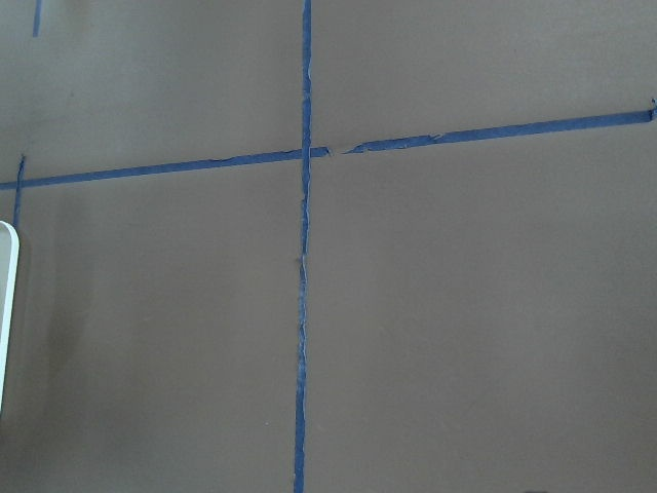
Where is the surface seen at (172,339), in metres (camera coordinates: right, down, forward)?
(-0.166, 0.100, 0.504)

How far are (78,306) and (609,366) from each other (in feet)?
1.782

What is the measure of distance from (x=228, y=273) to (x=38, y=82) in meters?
0.393

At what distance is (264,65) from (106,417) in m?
0.421

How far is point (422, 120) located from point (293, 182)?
0.140m

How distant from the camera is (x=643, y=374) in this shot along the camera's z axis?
362mm

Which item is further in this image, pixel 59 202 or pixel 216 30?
pixel 59 202

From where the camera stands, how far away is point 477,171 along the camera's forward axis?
1.389ft

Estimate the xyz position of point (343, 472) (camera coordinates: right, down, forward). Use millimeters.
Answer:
(12, 205, 427)

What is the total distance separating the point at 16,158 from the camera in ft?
2.029

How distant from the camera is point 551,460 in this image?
37.4cm

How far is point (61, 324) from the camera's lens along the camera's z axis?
557 mm

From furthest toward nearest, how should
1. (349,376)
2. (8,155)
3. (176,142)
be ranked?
(8,155), (176,142), (349,376)

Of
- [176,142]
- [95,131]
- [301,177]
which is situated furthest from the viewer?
[95,131]

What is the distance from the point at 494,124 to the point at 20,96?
1.988ft

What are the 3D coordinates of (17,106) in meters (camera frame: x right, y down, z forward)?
(-0.416, -0.185, 0.631)

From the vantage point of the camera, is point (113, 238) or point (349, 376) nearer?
point (349, 376)

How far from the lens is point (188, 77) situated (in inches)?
21.39

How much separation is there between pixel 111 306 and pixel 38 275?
0.398ft

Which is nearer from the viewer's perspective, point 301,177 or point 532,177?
point 532,177

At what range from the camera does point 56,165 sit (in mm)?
594

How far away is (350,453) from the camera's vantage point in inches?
16.82

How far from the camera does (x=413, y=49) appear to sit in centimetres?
45.9
